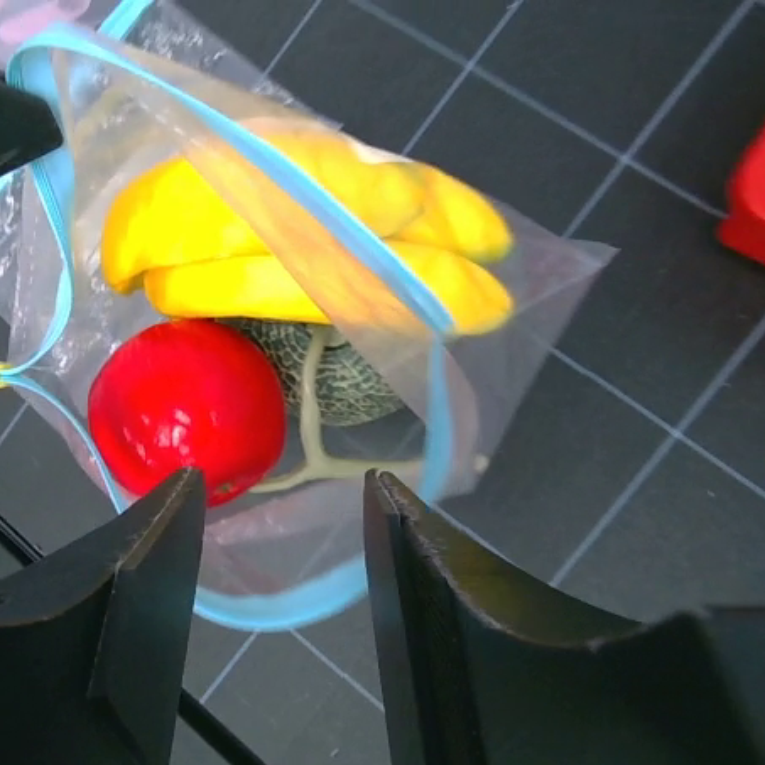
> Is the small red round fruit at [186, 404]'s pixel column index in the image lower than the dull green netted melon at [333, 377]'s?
Yes.
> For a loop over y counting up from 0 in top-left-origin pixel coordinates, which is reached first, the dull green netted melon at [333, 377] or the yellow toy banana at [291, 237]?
The yellow toy banana.
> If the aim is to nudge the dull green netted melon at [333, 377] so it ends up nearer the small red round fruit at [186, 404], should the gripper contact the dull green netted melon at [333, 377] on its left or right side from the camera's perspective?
Right.
